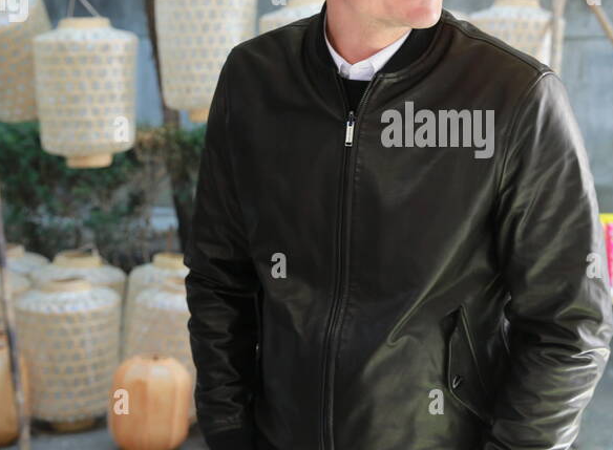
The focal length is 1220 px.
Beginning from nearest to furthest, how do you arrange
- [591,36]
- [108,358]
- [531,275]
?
1. [531,275]
2. [108,358]
3. [591,36]

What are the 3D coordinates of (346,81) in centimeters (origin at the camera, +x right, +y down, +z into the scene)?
(6, -22, 184)

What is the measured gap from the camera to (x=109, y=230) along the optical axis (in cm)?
845

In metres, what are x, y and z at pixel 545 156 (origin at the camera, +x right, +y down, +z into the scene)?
(0.34, -0.10, 1.74)

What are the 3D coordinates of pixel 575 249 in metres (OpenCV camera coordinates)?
(0.39, 0.04, 1.74)

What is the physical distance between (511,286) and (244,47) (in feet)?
1.92

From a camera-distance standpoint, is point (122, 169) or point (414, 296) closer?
point (414, 296)

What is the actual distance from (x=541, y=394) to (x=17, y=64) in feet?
12.8

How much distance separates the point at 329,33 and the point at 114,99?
318cm

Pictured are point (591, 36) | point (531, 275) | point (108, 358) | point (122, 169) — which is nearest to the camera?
point (531, 275)

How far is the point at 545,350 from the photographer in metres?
1.76

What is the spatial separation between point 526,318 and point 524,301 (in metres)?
0.03

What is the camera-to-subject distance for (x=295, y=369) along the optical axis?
1849 millimetres

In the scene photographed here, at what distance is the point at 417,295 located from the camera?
1.75 m

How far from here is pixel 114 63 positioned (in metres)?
4.93

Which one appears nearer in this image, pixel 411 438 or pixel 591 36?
pixel 411 438

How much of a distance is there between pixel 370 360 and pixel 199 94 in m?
3.25

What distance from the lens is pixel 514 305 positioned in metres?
1.79

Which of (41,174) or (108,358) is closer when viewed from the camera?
(108,358)

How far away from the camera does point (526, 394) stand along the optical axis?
5.79 ft

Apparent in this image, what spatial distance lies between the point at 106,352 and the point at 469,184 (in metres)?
3.78

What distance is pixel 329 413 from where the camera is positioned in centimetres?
180

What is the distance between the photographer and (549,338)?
5.77ft
